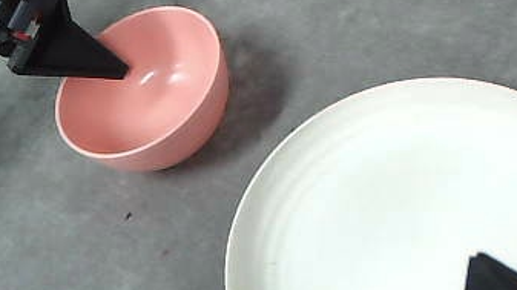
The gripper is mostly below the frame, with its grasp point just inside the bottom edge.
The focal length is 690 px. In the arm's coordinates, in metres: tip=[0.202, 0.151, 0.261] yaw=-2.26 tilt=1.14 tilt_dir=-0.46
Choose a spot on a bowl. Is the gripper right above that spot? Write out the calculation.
Bowl: at (148, 120)
Spot straight below the gripper: below the picture
Gap right in the picture ≈ -0.164 m
Gap up in the picture ≈ 0.260 m
Picture right, in the arm's axes = (cos(yaw), sin(yaw)) = (cos(-2.26), sin(-2.26)) = (-0.636, -0.772)
Picture up, in the arm's axes = (-sin(yaw), cos(yaw)) = (0.772, -0.636)
Move = gap right * picture right + gap up * picture up = -0.164 * (-0.636, -0.772) + 0.260 * (0.772, -0.636) = (0.305, -0.039) m
Goal = tip + move = (0.202, 0.151) + (0.305, -0.039) = (0.507, 0.112) m
Length of the move = sqrt(0.305^2 + (-0.039)^2) = 0.307 m
Lined up (within 0.02 m)? 0.307 >= 0.02, so no
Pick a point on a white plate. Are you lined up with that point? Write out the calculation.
White plate: at (414, 175)
Spot straight below the gripper: below the picture
Gap right in the picture ≈ 0.009 m
Gap up in the picture ≈ 0.168 m
Picture right, in the arm's axes = (cos(yaw), sin(yaw)) = (cos(-2.26), sin(-2.26)) = (-0.636, -0.772)
Picture up, in the arm's axes = (-sin(yaw), cos(yaw)) = (0.772, -0.636)
Move = gap right * picture right + gap up * picture up = 0.009 * (-0.636, -0.772) + 0.168 * (0.772, -0.636) = (0.124, -0.114) m
Goal = tip + move = (0.202, 0.151) + (0.124, -0.114) = (0.326, 0.037) m
Length of the move = sqrt(0.124^2 + (-0.114)^2) = 0.168 m
Lined up (within 0.02 m)? 0.168 >= 0.02, so no
